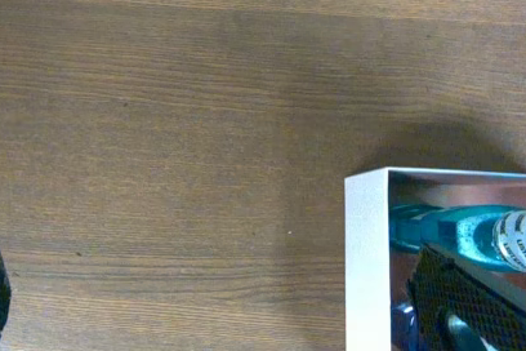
Distance from the claw tips to the bottle is estimated at 0.20 m.
